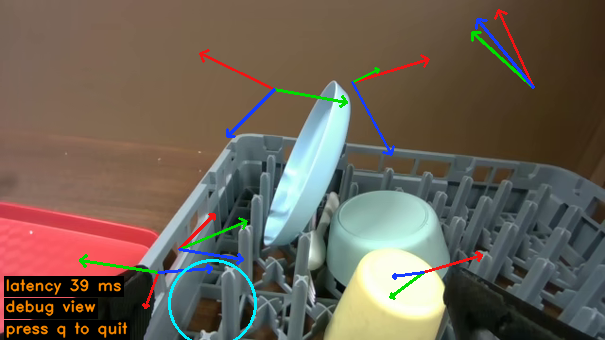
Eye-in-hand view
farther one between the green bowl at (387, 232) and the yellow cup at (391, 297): the green bowl
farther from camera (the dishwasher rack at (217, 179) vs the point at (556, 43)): the point at (556, 43)
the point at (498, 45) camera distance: 0.504 m
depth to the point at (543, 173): 0.448 m
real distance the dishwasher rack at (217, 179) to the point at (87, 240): 0.177 m
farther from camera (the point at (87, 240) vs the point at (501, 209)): the point at (501, 209)
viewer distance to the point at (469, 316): 0.082 m
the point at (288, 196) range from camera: 0.379 m
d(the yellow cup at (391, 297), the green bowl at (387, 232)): 0.089 m
